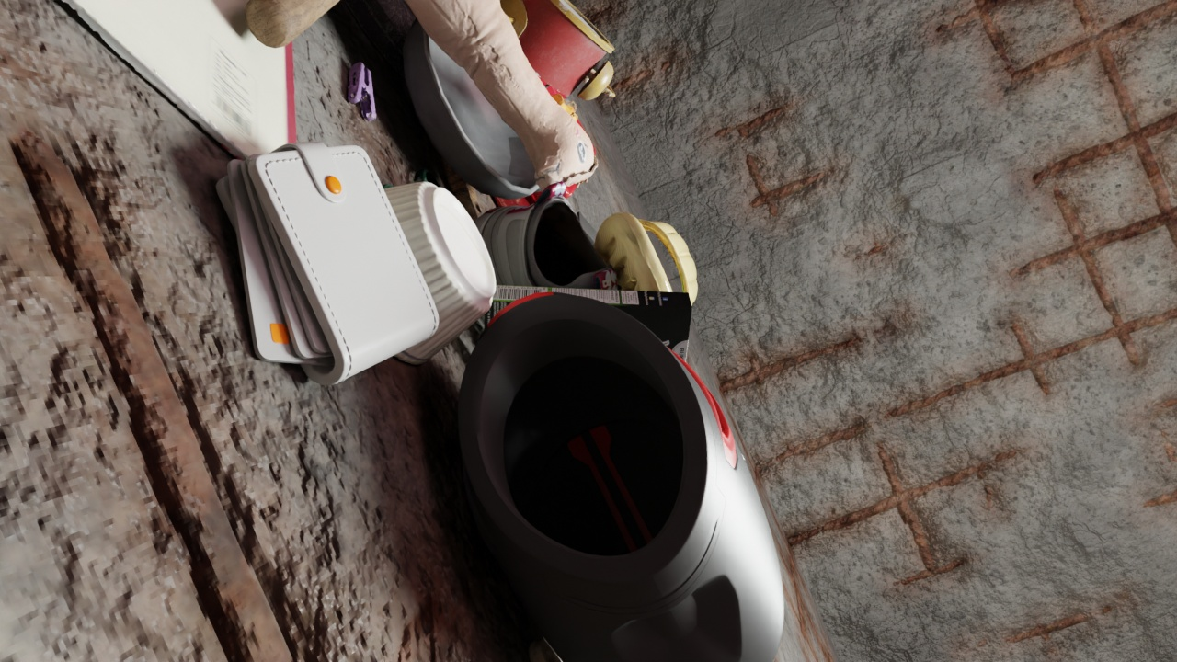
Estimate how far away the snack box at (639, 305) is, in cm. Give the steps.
Edges: (496, 290), (690, 326)
True size: about 14.6 cm
Size in pixels = sqrt((690 - 496)^2 + (326 - 290)^2) = 197 px
Focal length: about 840 px
Depth = focal length * true size / size in pixels = 840 * 14.6 / 197 = 62.3 cm
